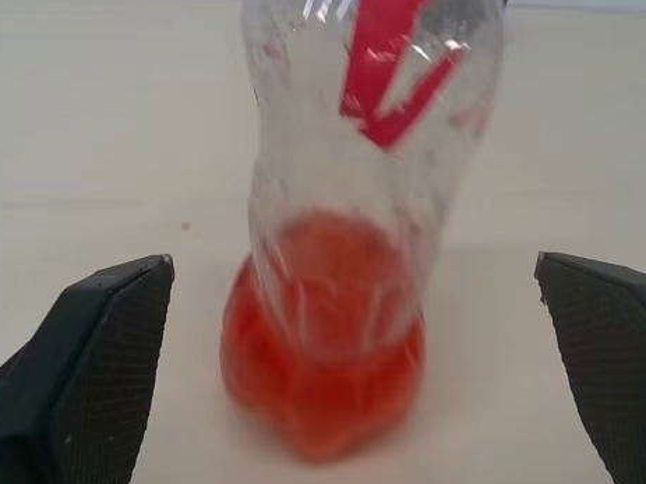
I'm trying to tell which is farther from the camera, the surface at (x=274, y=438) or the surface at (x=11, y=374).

The surface at (x=274, y=438)

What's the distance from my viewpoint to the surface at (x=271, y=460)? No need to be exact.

16 cm

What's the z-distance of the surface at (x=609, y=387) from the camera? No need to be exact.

8 cm

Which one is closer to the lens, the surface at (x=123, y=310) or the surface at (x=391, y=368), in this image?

The surface at (x=123, y=310)

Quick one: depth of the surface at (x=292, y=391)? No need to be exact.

15 cm

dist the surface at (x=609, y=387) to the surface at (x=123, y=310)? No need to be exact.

7 cm

